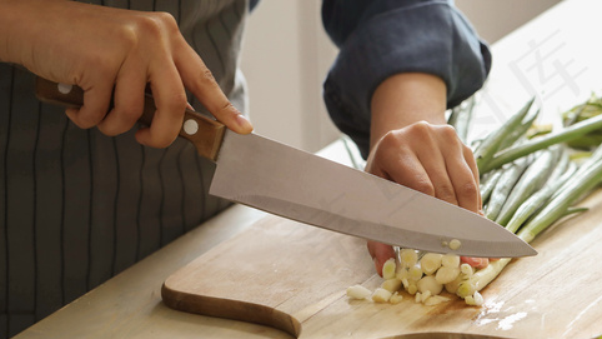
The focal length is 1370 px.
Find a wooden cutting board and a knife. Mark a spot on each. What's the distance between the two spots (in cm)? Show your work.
Wooden cutting board: at (517, 302), depth ≈ 82.7 cm
Knife: at (325, 189), depth ≈ 81.6 cm
Offset across the image ≈ 13.3 cm
Depth offset = 82.7 − 81.6 = 1.1 cm
Distance = √(offset across the image² + depth offset²) = √(13.3² + 1.1²) = 13.3 cm
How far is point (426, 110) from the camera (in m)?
0.98
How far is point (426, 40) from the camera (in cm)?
100.1
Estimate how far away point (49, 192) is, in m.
0.94
